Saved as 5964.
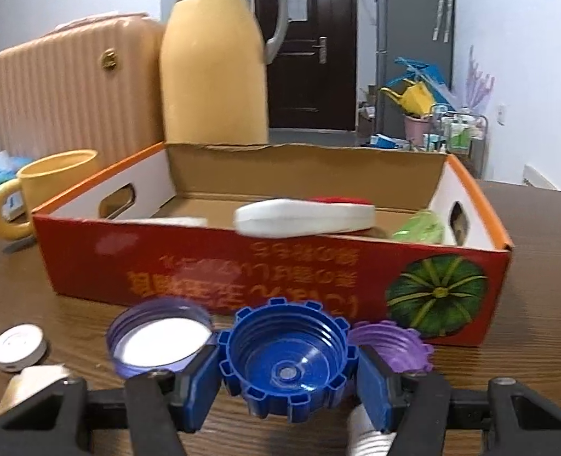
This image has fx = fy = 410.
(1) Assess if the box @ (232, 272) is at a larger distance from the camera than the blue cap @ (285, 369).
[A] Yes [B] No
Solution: A
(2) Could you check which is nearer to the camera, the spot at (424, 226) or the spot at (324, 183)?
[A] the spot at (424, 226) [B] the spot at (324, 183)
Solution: A
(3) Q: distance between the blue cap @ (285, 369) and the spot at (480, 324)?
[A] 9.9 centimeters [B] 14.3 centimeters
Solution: B
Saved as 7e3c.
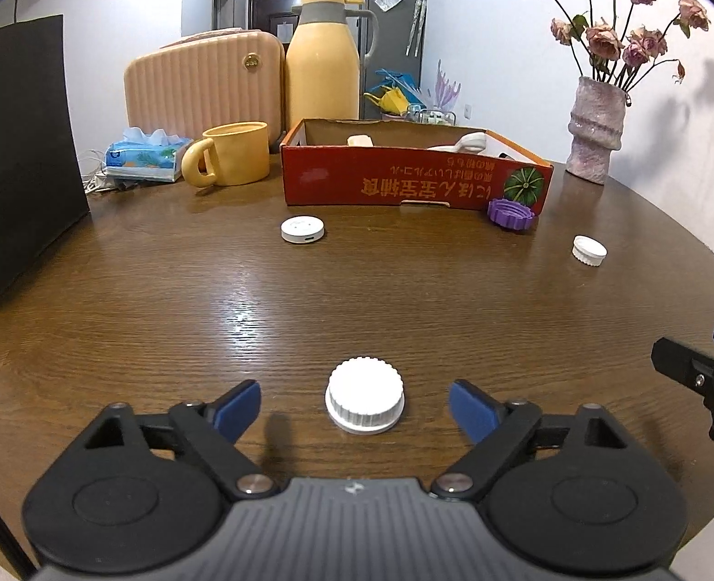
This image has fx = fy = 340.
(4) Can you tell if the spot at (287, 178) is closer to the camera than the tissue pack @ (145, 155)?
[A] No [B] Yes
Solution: B
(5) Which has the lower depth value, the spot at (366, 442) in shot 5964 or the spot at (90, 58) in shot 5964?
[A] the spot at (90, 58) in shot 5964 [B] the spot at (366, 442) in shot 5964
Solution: B
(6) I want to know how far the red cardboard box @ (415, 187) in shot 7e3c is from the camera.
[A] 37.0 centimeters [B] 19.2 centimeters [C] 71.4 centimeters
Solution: A
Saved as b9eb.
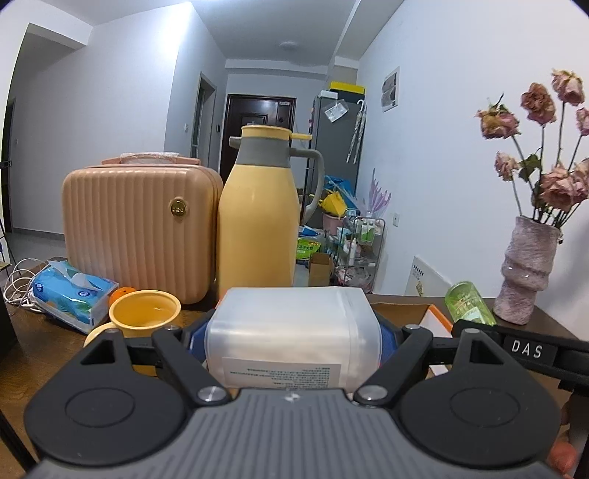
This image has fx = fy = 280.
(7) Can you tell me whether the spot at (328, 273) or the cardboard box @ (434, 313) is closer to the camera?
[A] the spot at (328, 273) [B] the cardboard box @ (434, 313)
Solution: B
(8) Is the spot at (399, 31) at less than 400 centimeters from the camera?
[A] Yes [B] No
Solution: A
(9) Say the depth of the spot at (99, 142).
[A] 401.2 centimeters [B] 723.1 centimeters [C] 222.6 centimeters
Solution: C
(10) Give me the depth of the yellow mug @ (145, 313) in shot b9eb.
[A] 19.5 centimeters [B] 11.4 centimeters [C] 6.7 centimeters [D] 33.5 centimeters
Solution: D
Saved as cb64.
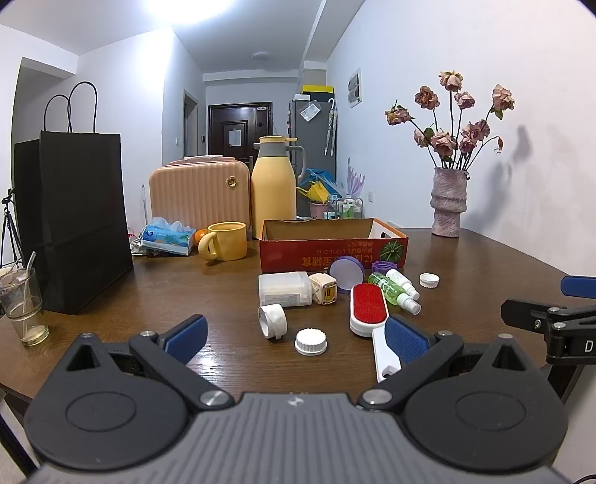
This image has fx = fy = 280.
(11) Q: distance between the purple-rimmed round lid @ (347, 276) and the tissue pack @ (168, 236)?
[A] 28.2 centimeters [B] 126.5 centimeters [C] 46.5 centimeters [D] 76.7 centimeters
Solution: C
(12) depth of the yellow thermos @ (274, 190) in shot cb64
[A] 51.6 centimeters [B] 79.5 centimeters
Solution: B
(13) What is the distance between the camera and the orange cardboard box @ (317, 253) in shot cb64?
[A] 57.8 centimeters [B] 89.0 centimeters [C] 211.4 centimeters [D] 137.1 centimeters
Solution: A
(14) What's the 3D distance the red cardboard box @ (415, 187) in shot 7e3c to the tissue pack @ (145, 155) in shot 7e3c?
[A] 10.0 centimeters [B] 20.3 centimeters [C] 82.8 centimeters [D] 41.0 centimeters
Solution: D
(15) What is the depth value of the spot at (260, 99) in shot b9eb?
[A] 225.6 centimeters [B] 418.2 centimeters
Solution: B
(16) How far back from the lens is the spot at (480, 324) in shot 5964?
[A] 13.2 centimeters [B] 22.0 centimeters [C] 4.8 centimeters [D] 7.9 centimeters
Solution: B
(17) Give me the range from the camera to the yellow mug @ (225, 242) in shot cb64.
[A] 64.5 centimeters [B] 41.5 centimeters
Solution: A
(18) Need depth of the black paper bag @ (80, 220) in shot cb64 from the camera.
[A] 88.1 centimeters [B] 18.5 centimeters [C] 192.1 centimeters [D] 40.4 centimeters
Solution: D
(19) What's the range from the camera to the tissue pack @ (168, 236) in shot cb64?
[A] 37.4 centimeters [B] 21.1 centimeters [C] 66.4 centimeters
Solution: C
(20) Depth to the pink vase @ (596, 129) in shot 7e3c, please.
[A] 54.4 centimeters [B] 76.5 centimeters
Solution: A
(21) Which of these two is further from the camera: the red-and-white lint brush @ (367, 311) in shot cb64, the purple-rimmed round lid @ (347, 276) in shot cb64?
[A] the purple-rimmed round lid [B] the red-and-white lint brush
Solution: A
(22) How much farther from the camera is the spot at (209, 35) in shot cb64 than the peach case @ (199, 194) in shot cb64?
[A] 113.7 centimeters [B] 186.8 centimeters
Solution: B
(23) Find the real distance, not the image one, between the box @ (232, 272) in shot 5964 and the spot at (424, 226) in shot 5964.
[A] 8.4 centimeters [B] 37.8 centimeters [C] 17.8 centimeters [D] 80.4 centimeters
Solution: C
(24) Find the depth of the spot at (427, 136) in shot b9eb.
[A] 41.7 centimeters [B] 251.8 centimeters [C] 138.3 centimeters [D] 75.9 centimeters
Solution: C
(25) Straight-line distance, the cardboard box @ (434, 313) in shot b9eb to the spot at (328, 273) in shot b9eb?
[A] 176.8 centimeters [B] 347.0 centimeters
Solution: A
